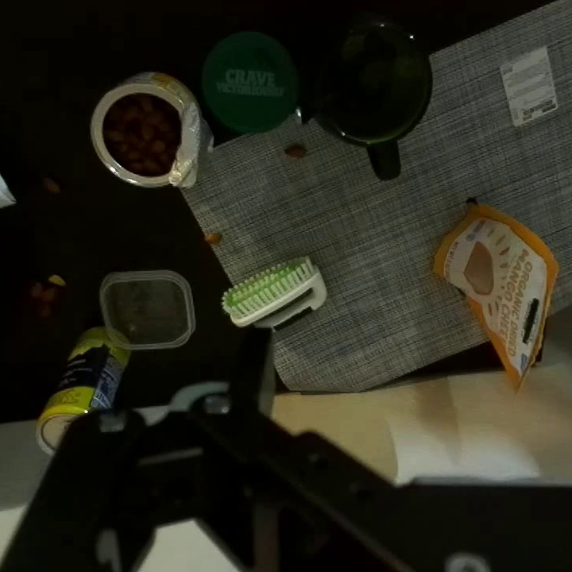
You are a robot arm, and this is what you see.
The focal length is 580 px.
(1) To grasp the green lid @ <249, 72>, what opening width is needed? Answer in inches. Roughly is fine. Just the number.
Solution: 3
